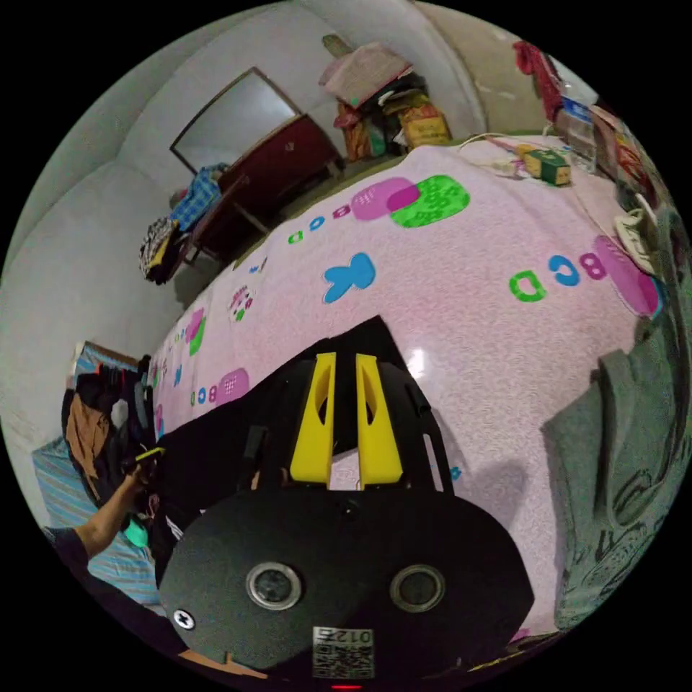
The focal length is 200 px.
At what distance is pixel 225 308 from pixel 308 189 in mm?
2388

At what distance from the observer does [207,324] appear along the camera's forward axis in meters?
0.479

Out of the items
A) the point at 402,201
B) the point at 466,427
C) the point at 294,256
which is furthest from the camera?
the point at 294,256

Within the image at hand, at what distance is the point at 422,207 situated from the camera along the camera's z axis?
246 mm

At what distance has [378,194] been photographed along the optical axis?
11.87 inches

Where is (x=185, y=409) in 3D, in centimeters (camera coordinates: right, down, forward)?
(-42.9, 15.4, 43.2)

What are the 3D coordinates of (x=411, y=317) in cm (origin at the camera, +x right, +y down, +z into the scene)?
(7.0, -3.6, 20.8)

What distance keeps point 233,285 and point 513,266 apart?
570 mm

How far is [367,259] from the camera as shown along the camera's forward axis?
0.264 meters

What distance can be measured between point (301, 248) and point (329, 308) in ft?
0.567

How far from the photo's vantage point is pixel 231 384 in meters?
0.337

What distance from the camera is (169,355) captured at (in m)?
0.656

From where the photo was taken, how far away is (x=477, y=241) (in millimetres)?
191

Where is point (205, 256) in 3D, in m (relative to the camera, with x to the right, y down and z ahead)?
(-1.824, -1.226, 2.098)

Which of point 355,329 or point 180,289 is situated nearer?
point 355,329

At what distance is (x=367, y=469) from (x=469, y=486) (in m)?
0.143

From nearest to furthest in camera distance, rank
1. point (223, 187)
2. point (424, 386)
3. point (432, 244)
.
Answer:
point (424, 386), point (432, 244), point (223, 187)

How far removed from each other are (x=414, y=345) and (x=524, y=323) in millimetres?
114

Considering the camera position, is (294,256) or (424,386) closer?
(424,386)

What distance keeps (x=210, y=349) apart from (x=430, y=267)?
1.595 ft

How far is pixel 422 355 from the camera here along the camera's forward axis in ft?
0.626

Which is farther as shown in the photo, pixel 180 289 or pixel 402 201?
pixel 180 289

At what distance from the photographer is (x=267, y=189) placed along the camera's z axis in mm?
1848
